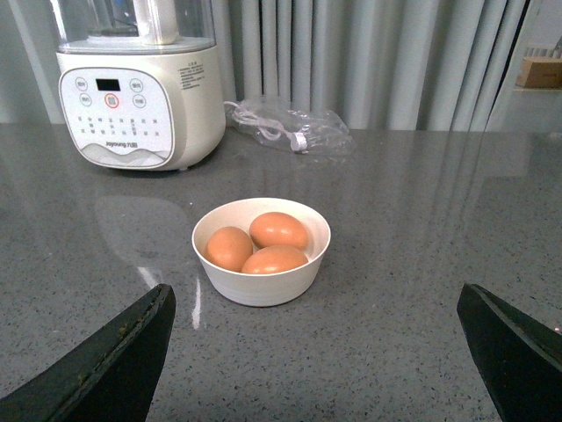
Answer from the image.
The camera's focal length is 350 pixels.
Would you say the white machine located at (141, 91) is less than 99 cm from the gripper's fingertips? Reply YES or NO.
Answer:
YES
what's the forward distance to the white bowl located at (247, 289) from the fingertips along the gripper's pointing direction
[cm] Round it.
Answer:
Approx. 13 cm
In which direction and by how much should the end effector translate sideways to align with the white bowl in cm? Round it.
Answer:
Left by 4 cm
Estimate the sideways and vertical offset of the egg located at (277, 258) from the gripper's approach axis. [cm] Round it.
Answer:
Left by 1 cm; down by 10 cm
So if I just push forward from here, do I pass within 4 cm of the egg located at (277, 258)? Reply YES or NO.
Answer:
NO
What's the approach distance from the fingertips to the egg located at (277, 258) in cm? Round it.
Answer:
Approx. 15 cm
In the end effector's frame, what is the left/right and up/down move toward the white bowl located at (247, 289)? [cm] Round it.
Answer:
Left by 4 cm; down by 12 cm
